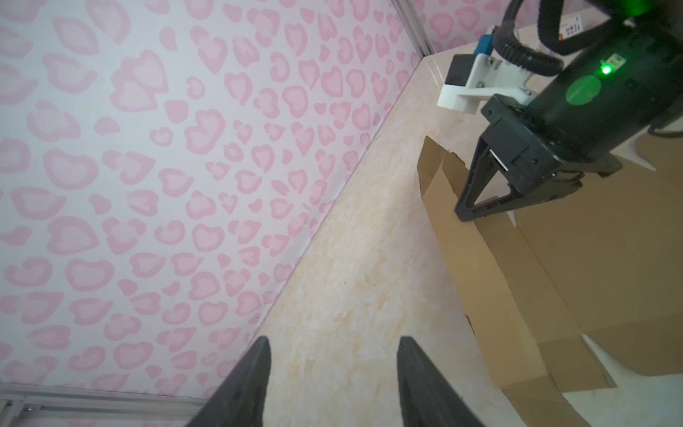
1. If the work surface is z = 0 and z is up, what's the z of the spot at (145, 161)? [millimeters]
419 mm
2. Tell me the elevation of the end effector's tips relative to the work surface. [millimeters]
323 mm
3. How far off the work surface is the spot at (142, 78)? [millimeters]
493 mm
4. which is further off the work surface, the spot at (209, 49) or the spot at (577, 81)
The spot at (209, 49)
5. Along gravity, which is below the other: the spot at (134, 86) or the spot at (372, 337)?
The spot at (372, 337)
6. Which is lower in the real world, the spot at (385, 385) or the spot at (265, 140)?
The spot at (385, 385)
